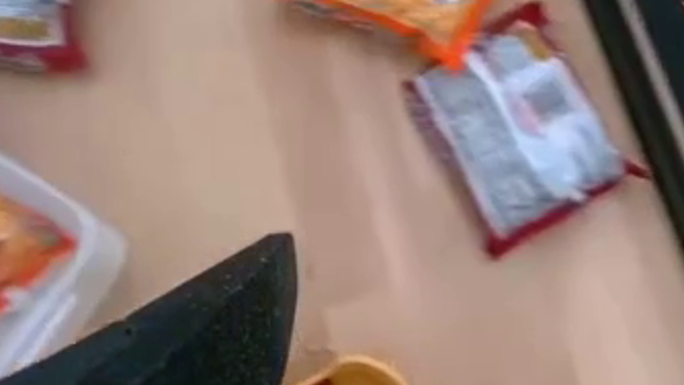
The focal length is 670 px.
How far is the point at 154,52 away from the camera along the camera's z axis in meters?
0.482

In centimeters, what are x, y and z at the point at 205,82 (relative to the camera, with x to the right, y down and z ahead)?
(-9.2, -7.6, 47.5)

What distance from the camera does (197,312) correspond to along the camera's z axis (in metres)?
0.082

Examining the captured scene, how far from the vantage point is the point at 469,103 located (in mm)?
429

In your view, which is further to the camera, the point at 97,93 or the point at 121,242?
the point at 97,93

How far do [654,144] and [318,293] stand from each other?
0.248 metres

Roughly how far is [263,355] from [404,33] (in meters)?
0.366

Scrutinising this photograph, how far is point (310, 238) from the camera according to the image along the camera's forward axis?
449 millimetres

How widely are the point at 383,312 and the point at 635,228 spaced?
180 mm

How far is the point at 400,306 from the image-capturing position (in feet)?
1.431

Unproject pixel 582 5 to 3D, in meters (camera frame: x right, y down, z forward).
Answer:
(0.178, -0.139, 0.469)

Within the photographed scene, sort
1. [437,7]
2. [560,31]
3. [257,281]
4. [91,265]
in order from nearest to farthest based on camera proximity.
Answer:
[257,281]
[91,265]
[437,7]
[560,31]

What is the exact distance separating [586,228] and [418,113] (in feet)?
0.455

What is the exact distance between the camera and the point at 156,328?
0.079 m

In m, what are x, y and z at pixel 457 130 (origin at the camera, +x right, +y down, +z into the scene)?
(0.076, -0.041, 0.428)

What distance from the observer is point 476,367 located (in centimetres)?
42.5

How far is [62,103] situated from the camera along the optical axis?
478 millimetres

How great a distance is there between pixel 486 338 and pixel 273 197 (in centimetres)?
16.7

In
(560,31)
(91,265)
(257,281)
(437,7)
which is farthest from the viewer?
(560,31)

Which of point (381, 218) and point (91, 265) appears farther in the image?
point (381, 218)

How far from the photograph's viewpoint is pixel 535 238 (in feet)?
1.439

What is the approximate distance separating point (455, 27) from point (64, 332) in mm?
297

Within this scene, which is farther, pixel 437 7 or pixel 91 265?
pixel 437 7
